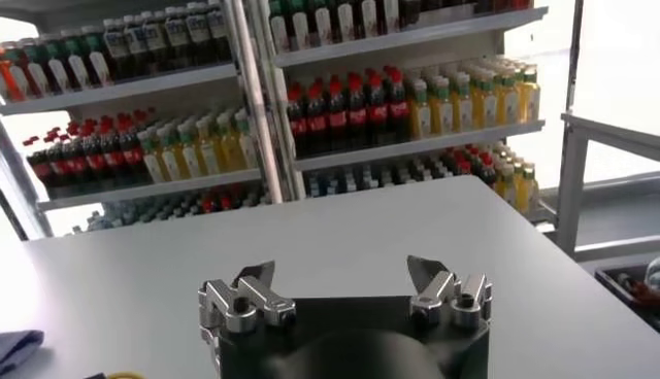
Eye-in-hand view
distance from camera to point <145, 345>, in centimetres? 38.3 cm from the camera.
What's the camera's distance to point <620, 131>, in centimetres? I'd say 77.5 cm.
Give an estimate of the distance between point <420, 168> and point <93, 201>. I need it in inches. It's about 49.1 in.
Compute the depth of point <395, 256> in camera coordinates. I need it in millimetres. Roughly 473 mm from the viewpoint.
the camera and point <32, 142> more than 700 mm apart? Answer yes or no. yes
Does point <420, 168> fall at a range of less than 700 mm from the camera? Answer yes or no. no
